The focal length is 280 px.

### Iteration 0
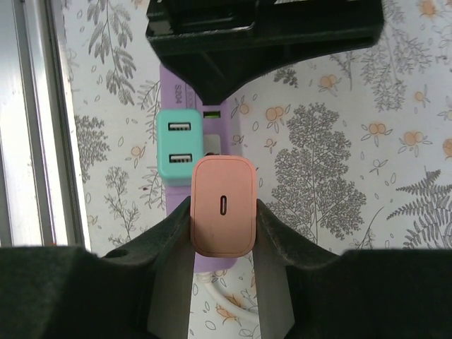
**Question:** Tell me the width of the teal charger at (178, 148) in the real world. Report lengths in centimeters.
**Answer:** 2.5

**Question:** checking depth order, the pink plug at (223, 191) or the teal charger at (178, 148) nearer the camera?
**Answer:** pink plug

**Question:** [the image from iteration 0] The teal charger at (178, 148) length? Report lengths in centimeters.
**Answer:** 4.4


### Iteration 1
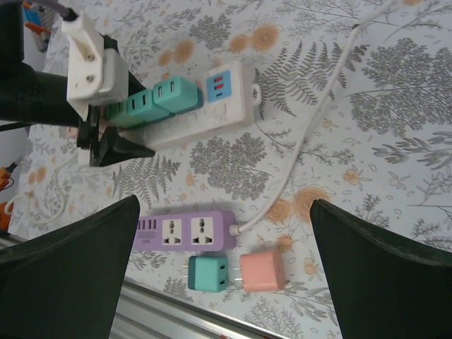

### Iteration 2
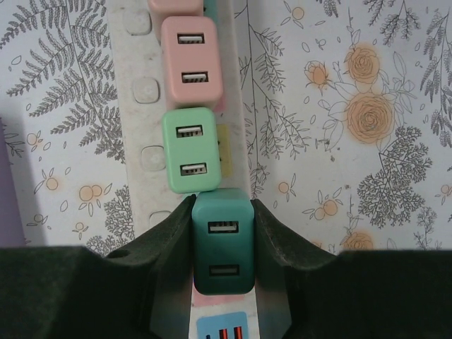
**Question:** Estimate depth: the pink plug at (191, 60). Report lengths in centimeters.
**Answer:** 12.7

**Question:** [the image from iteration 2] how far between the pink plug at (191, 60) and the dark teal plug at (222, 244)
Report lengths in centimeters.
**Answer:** 8.3

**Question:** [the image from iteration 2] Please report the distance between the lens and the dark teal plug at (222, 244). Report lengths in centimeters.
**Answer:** 11.3

